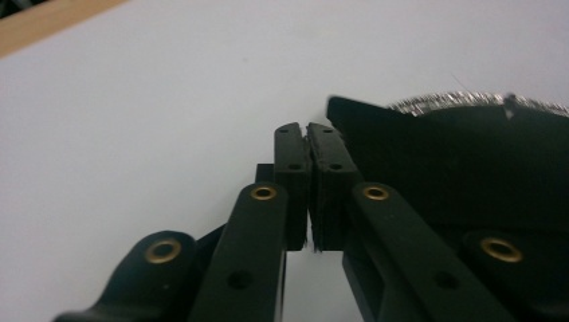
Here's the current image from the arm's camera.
What depth would a depth sensor at the camera report for the spot at x=353, y=57 (cm)? Answer: Looks like 20.1 cm.
From where this photo was taken, how far away is the spot at x=152, y=216 (cm)? Answer: 13.8 cm.
Give me the range from the camera to the spot at x=242, y=19. [cm] Answer: The camera is 23.1 cm from the spot at x=242, y=19.
